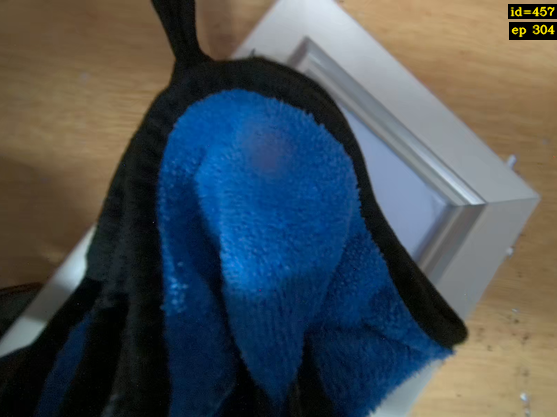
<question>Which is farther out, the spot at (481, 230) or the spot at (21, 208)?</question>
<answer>spot at (481, 230)</answer>
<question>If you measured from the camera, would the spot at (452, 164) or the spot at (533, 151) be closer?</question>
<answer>spot at (452, 164)</answer>
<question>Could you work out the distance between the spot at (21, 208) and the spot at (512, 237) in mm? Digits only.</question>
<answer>233</answer>
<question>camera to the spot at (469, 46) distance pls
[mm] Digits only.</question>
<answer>135</answer>
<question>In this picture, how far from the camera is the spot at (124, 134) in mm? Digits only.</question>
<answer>104</answer>
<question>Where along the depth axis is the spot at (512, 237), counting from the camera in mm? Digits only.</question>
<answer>124</answer>
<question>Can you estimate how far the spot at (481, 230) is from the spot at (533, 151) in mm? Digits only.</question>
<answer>60</answer>
